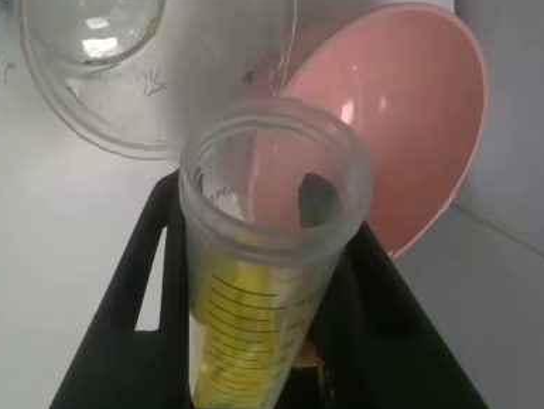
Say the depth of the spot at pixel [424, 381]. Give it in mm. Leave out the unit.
73

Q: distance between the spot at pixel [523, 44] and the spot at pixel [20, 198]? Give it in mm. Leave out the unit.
304

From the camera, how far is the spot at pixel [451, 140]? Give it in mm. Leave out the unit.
285

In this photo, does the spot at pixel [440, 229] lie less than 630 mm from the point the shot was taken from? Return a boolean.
True

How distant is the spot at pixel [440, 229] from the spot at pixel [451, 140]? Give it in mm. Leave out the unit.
221

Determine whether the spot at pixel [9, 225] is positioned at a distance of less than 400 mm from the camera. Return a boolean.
True

